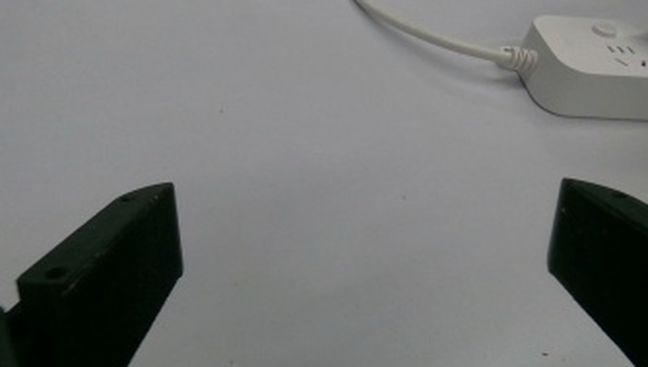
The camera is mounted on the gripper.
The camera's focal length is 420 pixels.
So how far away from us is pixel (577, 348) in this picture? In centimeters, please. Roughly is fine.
16
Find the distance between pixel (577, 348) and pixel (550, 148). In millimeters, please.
112
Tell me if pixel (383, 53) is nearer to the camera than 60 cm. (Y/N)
Y
